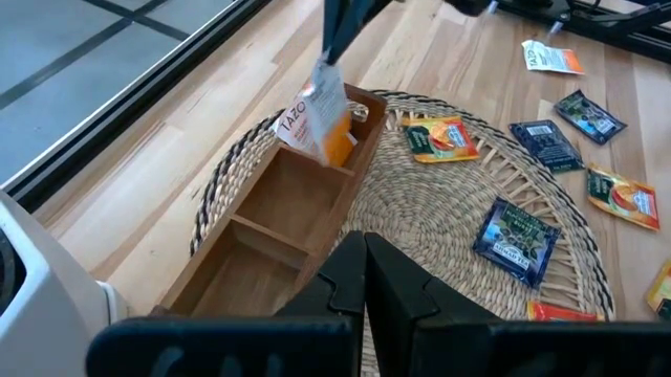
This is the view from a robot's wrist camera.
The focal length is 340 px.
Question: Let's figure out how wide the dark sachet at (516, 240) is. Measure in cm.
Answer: Maybe 6.2 cm.

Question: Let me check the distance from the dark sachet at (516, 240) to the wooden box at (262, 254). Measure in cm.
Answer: Around 22.7 cm.

